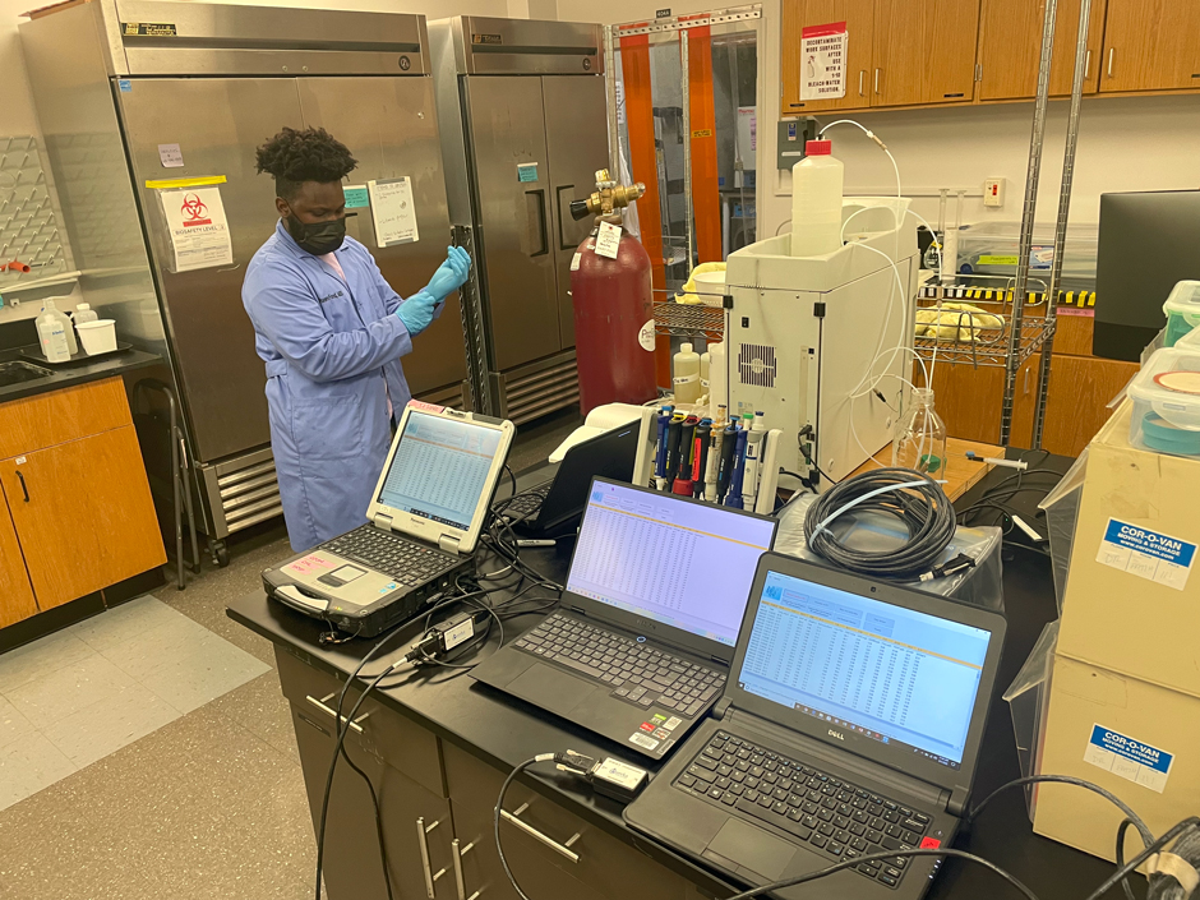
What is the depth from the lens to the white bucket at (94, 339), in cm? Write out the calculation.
Edge pixels: (75, 328), (115, 328)
Actual span parallel to the image plane ≈ 13.8 cm
Span in pixels = 115 − 75 = 40 px
Focal length ≈ 860 px
Distance = focal length × actual span / span in pixels = 860 × 13.8 / 40 = 296.7 cm
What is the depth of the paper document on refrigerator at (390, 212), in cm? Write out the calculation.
Edge pixels: (388, 178), (398, 244)
Actual span parallel to the image plane ≈ 27.1 cm
Span in pixels = √((398 − 388)² + (244 − 178)²) = 67 px
Distance = focal length × actual span / span in pixels = 860 × 27.1 / 67 = 347.9 cm
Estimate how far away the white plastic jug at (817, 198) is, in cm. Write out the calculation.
Edge pixels: (818, 139), (816, 255)
Actual span parallel to the image plane ≈ 21.8 cm
Span in pixels = √((818 − 816)² + (255 − 139)²) = 116 px
Distance = focal length × actual span / span in pixels = 860 × 21.8 / 116 = 161.6 cm
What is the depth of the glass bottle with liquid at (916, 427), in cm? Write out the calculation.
Edge pixels: (930, 388), (916, 470)
Actual span parallel to the image plane ≈ 18.1 cm
Span in pixels = √((930 − 916)² + (470 − 388)²) = 83 px
Distance = focal length × actual span / span in pixels = 860 × 18.1 / 83 = 187.5 cm
